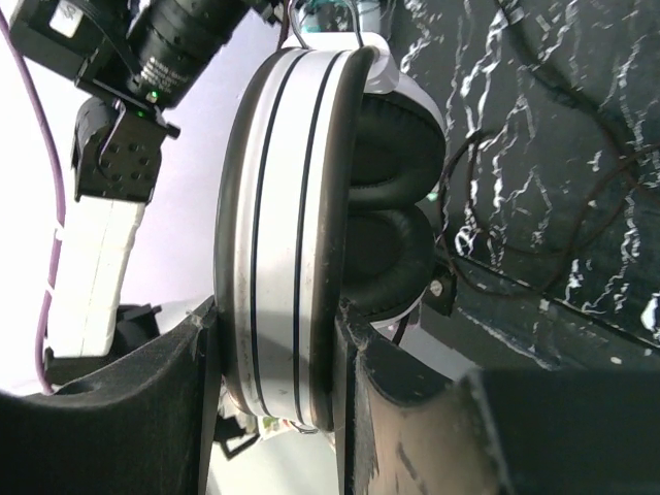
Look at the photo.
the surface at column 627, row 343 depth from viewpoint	38.6 centimetres
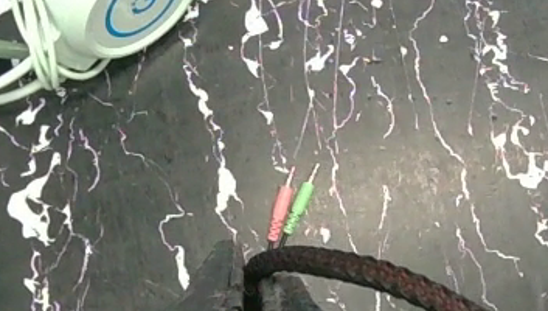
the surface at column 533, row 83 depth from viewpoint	43.1 centimetres
